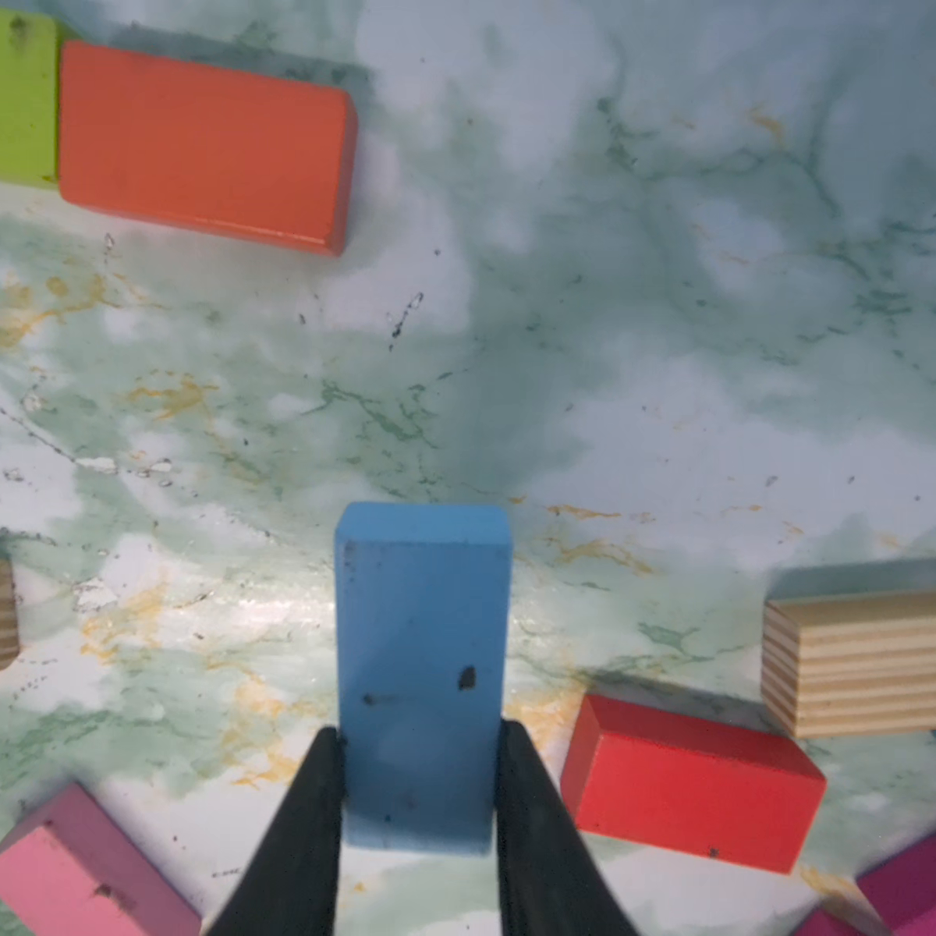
[request] Set the gripper width for the blue block at (419, 557): how wide is it, in mm?
[reply] 27 millimetres.
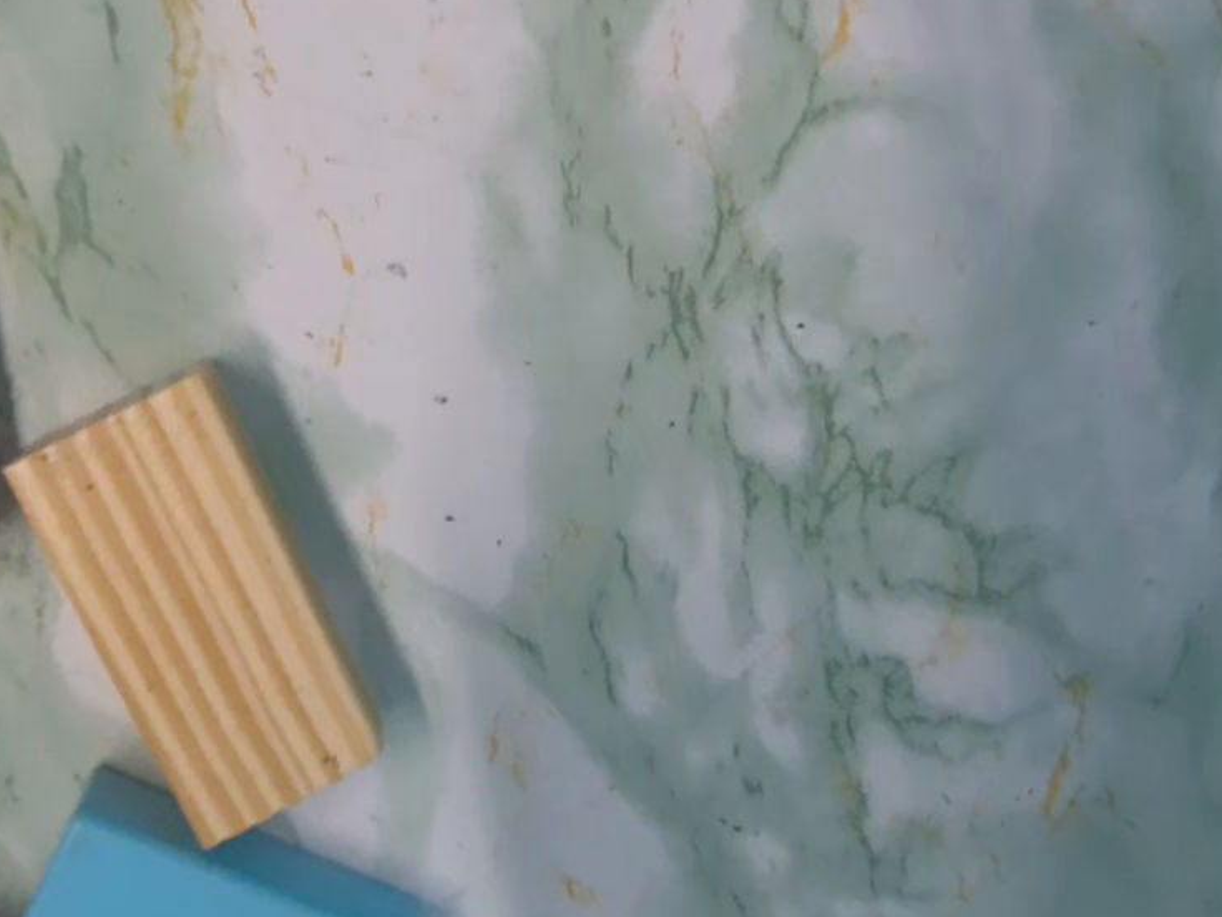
[request] Set the gripper width for the wooden block at (145, 502): how wide is it, in mm?
[reply] 30 millimetres.
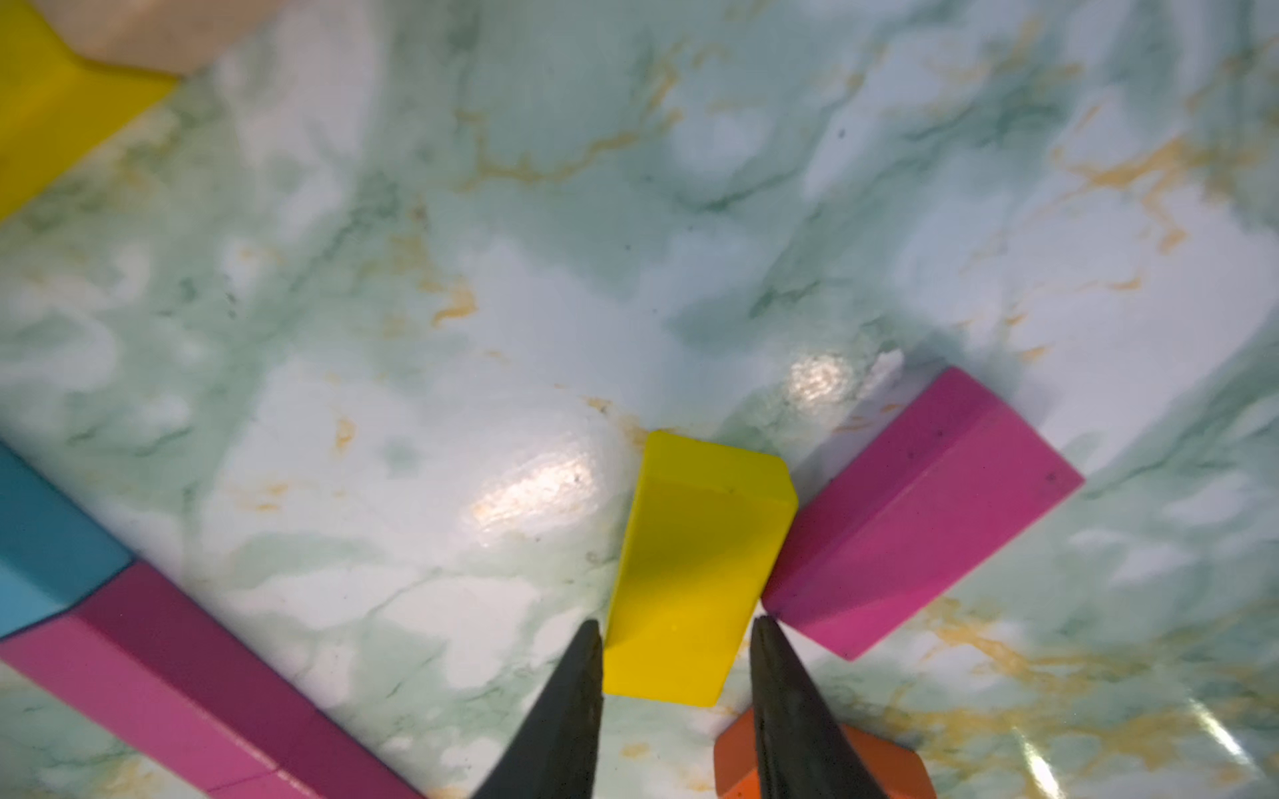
[request] Set the gripper width for the yellow block at (713, 511): how wide is it, in mm?
[reply] 30 millimetres.
